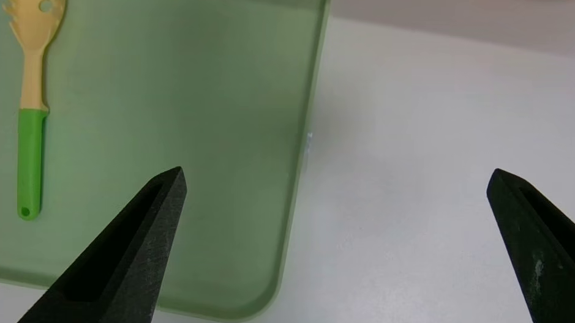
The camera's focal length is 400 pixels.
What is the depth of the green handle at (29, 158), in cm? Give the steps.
True size ≈ 7.7 cm
Edge pixels: (25, 219), (33, 109)
Size in pixels = √((33 − 25)² + (219 − 109)²) = 110 px
Distance = focal length × true size / size in pixels = 400 × 7.7 / 110 = 28.0 cm
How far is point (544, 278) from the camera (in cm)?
8.9
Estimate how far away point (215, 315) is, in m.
0.285
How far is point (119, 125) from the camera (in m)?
0.283
